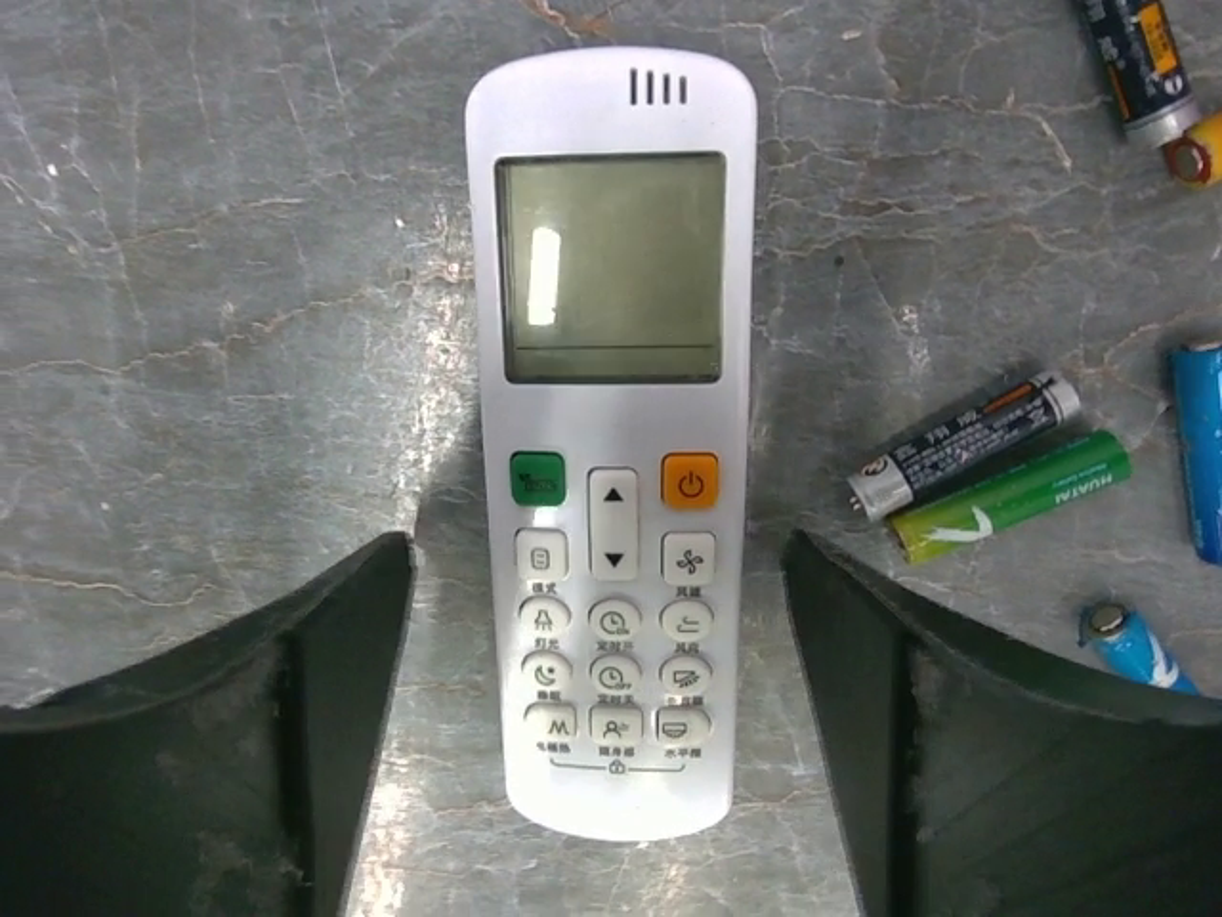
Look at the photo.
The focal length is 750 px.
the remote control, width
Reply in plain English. I'd say 45 mm.
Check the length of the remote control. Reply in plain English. It's about 144 mm long.
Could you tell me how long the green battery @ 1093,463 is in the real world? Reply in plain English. Approximately 42 mm.
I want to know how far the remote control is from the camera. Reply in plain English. 116 mm from the camera.
